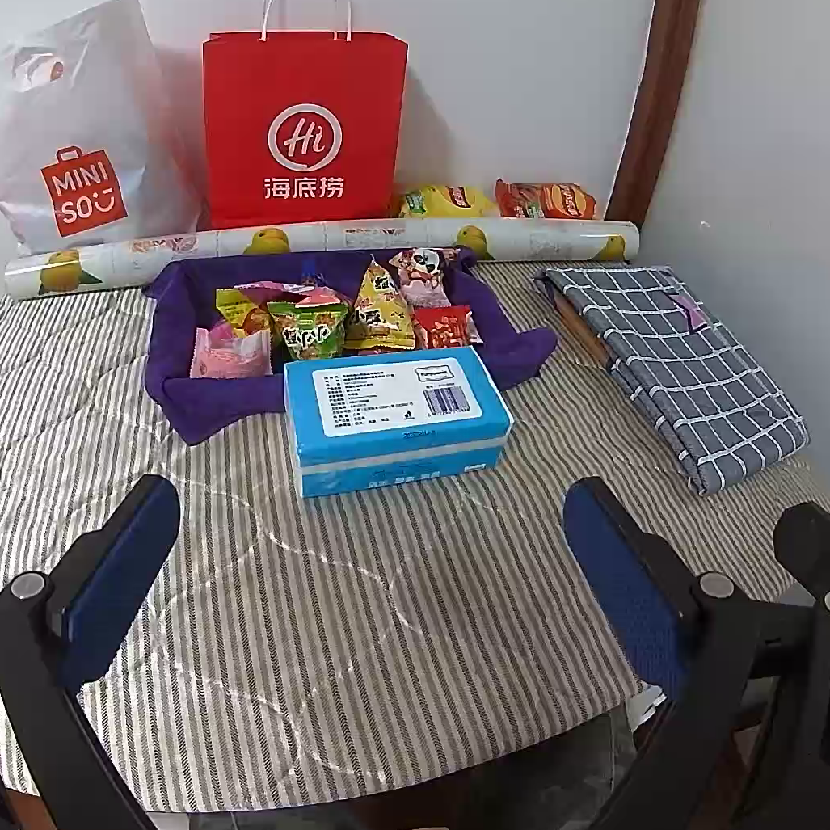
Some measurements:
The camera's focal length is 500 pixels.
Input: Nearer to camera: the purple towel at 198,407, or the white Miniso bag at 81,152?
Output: the purple towel
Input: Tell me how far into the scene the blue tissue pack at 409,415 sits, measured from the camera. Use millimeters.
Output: 343 millimeters
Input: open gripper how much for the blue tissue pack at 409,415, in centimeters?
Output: 9.9 centimeters
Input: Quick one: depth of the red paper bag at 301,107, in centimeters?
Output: 50.5 centimeters
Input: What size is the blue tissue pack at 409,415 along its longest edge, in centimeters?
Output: 15.7 centimeters
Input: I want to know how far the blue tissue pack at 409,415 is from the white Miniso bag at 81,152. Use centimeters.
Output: 43.6 centimeters
